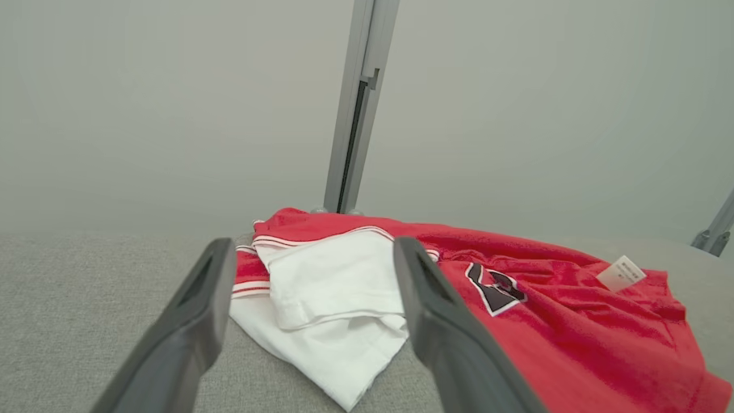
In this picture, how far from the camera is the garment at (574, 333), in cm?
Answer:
28.6cm.
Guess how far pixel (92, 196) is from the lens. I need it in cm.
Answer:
60.0cm.
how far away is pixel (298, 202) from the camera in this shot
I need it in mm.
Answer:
720mm.
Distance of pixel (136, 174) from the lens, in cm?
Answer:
60.8cm.
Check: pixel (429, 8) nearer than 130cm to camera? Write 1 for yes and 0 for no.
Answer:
1
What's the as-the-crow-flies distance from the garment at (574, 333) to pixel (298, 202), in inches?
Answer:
20.5in.
